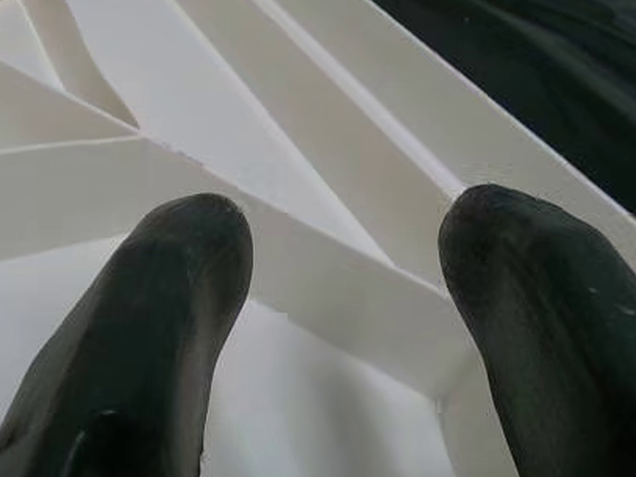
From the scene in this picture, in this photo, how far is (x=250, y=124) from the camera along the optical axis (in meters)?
0.213

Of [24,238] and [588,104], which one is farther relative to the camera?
[588,104]

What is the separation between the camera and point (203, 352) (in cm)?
7.6

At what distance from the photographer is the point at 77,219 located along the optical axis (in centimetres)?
15.3

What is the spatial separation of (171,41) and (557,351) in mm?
211

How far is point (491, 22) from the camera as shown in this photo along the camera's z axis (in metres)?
0.317

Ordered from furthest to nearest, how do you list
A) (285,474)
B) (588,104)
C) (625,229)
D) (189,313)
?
(588,104)
(625,229)
(285,474)
(189,313)

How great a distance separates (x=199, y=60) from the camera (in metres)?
0.235

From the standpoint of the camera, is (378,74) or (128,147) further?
(378,74)

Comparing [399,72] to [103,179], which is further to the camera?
[399,72]

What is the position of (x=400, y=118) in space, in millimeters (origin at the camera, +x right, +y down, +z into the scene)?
(28, -41, 214)

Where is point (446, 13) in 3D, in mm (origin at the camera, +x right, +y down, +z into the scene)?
(65, -114, 313)

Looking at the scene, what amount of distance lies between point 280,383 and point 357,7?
0.141m

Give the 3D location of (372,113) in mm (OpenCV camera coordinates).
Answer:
(18, -42, 207)

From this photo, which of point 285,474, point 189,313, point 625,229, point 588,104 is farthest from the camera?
point 588,104

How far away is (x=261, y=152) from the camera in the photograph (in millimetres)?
203

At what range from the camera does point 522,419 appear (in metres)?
0.077

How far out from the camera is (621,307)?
2.55 inches

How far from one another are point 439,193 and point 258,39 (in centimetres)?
9.9

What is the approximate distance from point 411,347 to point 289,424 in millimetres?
35

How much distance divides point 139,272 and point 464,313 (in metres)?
0.053

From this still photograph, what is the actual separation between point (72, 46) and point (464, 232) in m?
0.162

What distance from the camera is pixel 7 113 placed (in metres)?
0.166
